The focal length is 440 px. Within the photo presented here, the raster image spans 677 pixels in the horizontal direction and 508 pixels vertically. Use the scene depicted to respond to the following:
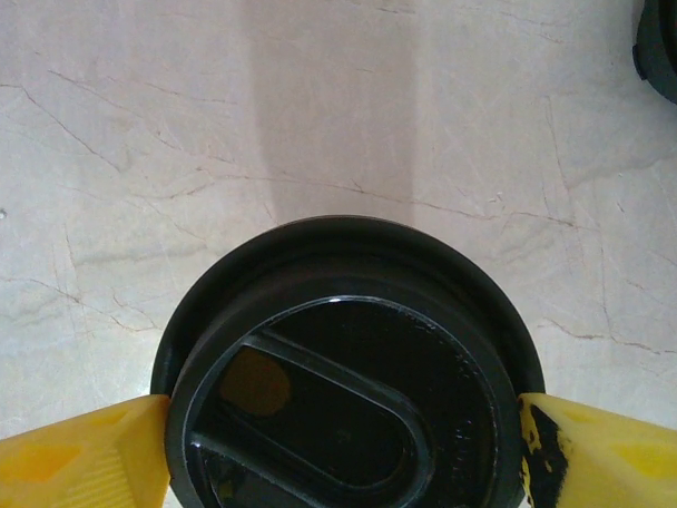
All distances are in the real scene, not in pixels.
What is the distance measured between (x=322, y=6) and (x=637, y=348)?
21.4 centimetres

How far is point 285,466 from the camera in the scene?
9.0 cm

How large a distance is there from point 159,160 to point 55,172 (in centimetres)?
5.2

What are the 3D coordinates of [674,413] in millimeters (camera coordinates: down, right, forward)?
(76, 159, 207)

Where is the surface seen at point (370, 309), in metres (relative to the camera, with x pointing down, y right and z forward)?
(0.011, 0.006, 0.084)

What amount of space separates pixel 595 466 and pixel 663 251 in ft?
0.580

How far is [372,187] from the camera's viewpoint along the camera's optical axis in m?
0.201

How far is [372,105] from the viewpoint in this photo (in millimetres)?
197

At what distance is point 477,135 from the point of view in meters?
0.196

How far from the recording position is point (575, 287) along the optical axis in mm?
202

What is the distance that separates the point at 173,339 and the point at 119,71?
0.524 ft

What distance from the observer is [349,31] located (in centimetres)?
19.4

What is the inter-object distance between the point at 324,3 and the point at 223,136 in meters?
0.074

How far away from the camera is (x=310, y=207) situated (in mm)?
203

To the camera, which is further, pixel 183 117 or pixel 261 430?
pixel 183 117

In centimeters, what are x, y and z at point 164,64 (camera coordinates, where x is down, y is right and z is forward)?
(-8.7, -8.0, 19.8)

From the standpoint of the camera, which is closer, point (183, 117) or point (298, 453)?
point (298, 453)

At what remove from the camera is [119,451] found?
0.072 metres

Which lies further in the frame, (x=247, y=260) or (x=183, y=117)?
(x=183, y=117)

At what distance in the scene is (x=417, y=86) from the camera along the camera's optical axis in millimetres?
195

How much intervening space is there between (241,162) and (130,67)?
2.62 inches
